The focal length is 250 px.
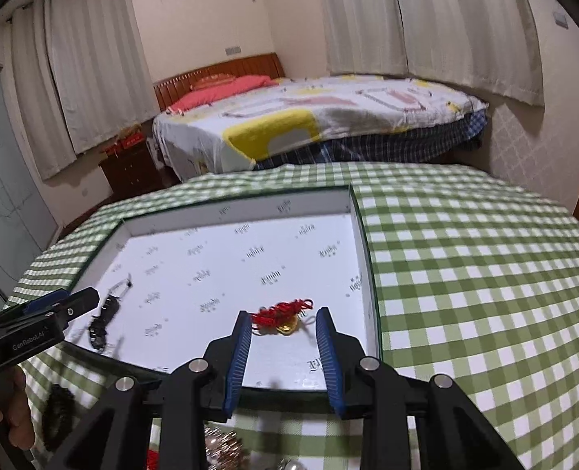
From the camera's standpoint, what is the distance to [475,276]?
0.179 m

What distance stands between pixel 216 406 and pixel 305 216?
9.61 inches

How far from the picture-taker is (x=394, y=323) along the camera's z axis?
0.165 metres

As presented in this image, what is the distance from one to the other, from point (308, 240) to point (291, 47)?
9.016 ft

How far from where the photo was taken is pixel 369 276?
0.163 meters

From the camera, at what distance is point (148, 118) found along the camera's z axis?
74.63 inches

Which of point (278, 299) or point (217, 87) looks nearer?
point (278, 299)

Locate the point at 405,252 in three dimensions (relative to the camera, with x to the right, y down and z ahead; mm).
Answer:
(111, 15, 220)

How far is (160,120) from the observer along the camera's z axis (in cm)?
164.6

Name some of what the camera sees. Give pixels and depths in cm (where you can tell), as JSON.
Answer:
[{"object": "pendant", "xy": [100, 323], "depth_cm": 19.2}, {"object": "dark bead bracelet", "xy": [58, 409]}]

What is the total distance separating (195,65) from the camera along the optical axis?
1.999 metres

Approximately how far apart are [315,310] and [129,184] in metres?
2.239

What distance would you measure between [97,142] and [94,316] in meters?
2.363

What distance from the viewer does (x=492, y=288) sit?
16.4 cm

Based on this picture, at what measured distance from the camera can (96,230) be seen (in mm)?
402

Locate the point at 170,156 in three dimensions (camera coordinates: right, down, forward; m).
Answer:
(-0.746, -0.515, 1.412)

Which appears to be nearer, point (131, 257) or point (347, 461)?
point (347, 461)

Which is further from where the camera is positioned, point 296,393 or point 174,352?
point 174,352
